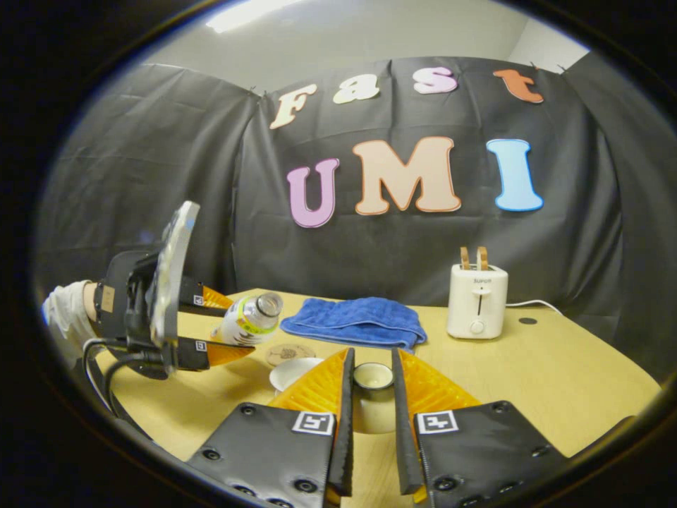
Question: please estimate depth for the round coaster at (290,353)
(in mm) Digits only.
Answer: 390

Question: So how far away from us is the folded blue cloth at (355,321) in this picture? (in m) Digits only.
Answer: 0.473

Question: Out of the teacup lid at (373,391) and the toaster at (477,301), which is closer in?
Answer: teacup lid

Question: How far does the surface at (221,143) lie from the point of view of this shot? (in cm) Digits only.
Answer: 109.3

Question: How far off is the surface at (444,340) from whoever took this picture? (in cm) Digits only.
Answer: 41.4

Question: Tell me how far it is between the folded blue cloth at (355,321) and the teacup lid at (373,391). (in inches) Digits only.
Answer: 15.0

